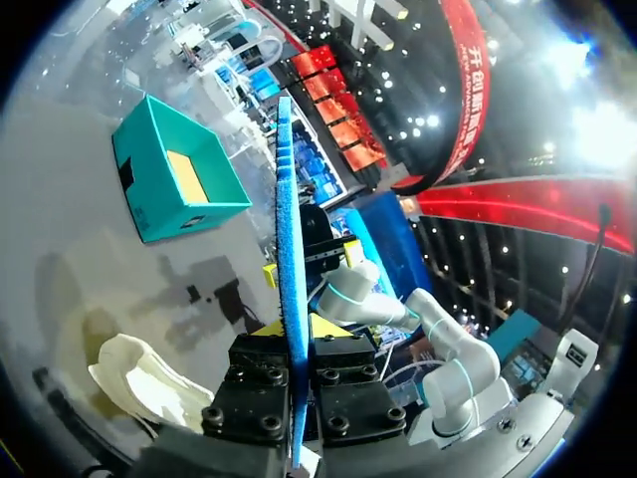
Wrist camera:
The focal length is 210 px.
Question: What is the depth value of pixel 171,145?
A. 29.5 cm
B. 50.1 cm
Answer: B

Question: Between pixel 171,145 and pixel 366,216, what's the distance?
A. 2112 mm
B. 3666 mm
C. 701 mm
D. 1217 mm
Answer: A

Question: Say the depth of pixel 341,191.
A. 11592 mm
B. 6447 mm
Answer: B

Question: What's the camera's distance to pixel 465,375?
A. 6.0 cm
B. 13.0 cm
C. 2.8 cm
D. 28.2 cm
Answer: D

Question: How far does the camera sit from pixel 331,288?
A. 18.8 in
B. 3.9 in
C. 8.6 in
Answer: A

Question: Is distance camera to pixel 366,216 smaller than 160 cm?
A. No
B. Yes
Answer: A

